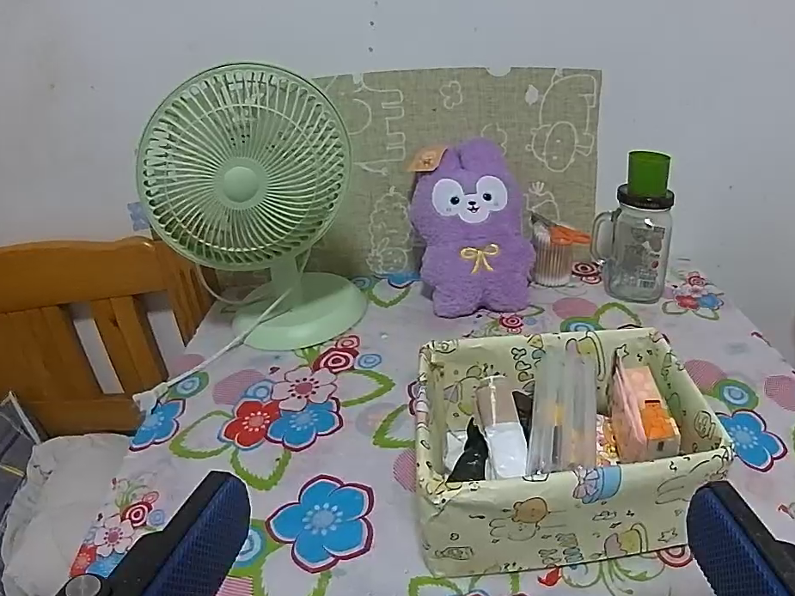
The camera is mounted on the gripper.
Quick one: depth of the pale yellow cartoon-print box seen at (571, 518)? Estimated at 29.4 centimeters.
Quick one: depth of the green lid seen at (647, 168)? Estimated at 57.8 centimeters.
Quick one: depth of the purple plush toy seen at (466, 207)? Estimated at 61.6 centimeters.
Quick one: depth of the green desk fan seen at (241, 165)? Estimated at 43.4 centimeters.
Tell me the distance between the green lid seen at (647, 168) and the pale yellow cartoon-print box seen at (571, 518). About 44.0 centimeters apart.
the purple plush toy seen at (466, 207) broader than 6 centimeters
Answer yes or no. yes
